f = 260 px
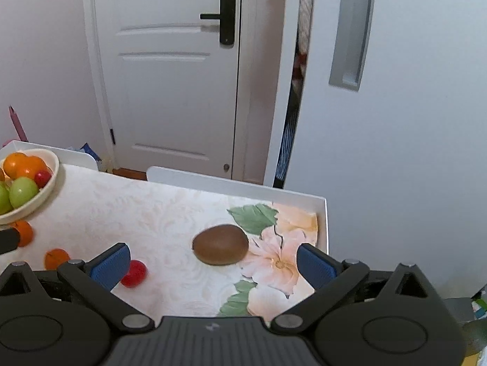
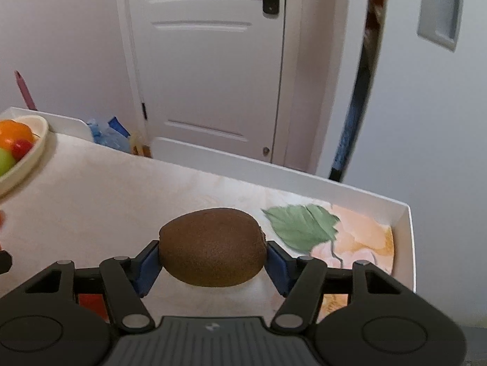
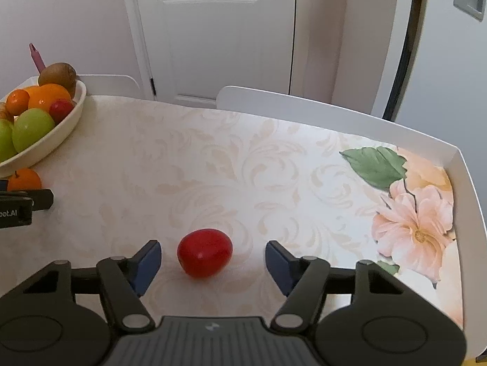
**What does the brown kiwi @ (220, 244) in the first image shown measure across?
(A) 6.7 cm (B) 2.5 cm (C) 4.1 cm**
A

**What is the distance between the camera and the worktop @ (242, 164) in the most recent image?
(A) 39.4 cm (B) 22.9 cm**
B

